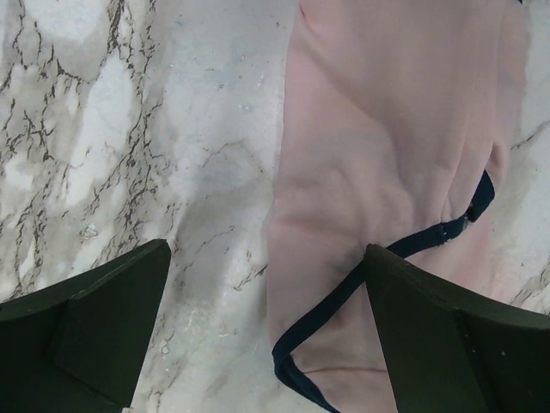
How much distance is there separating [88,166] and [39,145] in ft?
0.09

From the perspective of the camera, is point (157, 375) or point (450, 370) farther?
point (157, 375)

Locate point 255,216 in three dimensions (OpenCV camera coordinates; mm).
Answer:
(-10, 3, 159)

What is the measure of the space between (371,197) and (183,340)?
4.55 inches

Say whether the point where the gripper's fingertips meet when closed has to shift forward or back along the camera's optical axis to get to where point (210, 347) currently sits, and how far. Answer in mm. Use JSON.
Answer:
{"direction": "forward", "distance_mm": 19}

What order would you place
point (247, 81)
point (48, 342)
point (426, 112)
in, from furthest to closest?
point (247, 81) > point (426, 112) > point (48, 342)

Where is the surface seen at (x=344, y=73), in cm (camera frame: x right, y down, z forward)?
(2.8, -5.6, 13.8)

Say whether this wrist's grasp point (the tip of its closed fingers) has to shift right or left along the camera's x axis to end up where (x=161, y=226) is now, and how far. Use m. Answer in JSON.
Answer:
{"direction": "left", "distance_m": 0.050}

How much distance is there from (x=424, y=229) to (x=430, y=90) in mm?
55

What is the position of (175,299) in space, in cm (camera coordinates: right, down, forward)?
(-5.1, 4.4, 16.7)

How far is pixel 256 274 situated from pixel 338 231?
0.148 feet

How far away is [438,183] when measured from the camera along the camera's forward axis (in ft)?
0.44

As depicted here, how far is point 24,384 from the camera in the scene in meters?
0.07

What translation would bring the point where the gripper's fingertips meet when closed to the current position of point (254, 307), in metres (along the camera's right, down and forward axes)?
(-0.005, 0.029, 0.015)

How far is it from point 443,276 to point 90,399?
0.14 m

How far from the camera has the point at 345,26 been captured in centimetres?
13.5

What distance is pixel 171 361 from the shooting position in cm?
17.1

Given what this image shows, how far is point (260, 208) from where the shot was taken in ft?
0.52

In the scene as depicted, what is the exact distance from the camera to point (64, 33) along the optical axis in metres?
0.16

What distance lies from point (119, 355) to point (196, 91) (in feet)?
0.37

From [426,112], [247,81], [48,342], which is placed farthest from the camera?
[247,81]

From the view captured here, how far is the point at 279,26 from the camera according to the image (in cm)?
14.9

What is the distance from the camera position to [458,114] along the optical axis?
12.9cm

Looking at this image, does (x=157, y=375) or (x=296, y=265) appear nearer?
(x=296, y=265)

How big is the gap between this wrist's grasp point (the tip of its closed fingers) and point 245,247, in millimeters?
15

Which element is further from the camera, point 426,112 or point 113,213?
point 113,213

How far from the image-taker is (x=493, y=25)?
127 millimetres
